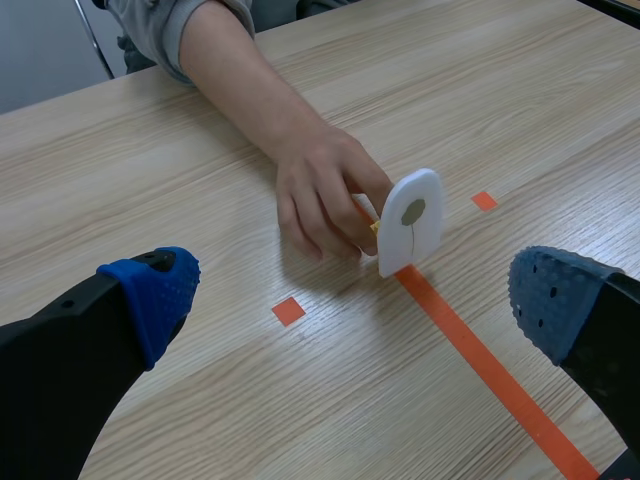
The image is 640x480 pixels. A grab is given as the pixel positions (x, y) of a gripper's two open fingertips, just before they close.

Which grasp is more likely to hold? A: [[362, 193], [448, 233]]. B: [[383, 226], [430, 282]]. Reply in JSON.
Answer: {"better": "A", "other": "finger_hits_object"}

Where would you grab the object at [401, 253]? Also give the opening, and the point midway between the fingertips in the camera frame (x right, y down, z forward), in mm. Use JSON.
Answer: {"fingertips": [[353, 227], [460, 194]], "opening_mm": 83, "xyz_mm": [58, -26, 269]}

